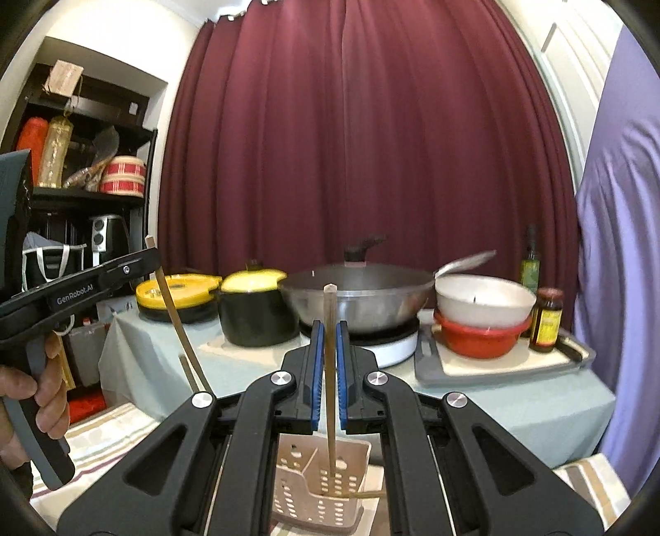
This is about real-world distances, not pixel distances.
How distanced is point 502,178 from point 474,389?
704mm

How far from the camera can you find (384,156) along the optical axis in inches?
30.97

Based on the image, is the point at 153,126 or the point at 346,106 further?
the point at 153,126

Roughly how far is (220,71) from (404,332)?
58.08 inches

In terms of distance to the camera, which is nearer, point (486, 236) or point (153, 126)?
point (486, 236)

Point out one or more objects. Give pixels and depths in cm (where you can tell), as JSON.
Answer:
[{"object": "red bowl", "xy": [482, 343], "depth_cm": 38.7}, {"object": "purple cover", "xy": [618, 248]}, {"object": "caddy", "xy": [305, 495]}]

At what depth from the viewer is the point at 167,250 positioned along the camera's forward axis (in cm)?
105.7

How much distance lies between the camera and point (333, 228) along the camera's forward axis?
0.929 metres

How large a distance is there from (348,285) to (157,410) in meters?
0.663

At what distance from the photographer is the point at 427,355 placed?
0.463 meters

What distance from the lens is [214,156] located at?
1022mm

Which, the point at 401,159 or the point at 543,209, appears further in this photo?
the point at 401,159

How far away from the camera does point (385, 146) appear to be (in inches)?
30.70

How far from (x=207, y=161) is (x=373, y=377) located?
4.034 ft

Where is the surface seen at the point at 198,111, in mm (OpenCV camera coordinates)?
(-667, -785, 984)

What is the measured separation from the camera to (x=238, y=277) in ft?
1.947

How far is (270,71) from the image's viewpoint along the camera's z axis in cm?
90.9

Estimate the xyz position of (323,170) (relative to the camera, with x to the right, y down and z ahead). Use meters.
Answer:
(-0.026, -0.358, 0.911)
